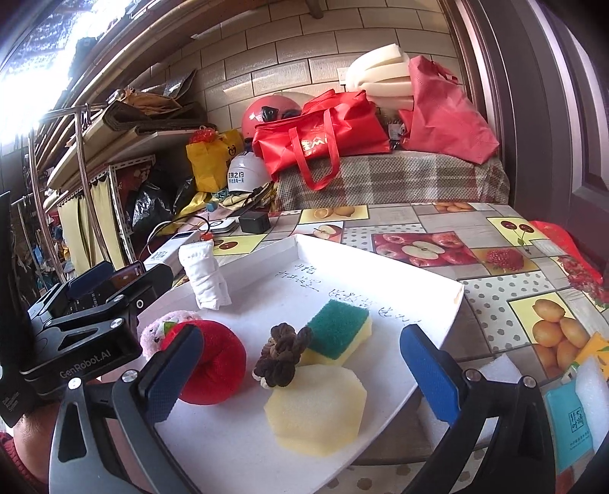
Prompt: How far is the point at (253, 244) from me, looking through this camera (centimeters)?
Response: 45.8 centimeters

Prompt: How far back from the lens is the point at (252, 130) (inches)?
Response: 29.7 inches

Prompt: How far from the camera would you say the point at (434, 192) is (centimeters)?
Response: 57.6 centimeters

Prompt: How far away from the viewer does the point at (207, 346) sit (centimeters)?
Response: 14.8 centimeters

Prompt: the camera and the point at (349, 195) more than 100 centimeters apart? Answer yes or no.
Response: no

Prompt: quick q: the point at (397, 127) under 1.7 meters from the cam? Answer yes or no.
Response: yes

